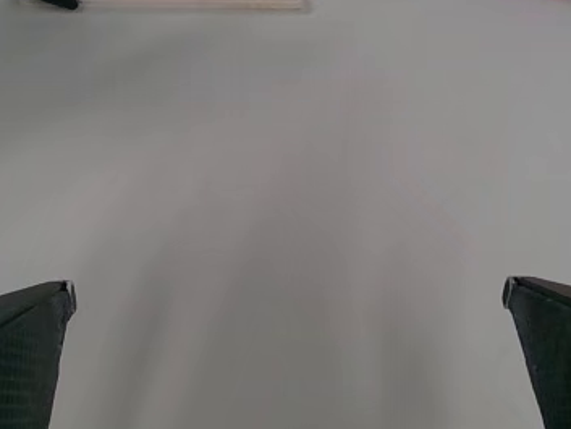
From this vantage point, how far off is pixel (560, 321)? (Unit: centimeters) No need to be exact. Answer in JSON. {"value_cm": 9}
From this vantage point, how far off is pixel (167, 305)? (Unit: centimeters) No need to be exact. Answer in JSON. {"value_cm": 21}
From this vantage point, how far off is pixel (432, 390)? (Unit: centimeters) No need to be exact. Answer in JSON. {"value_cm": 19}
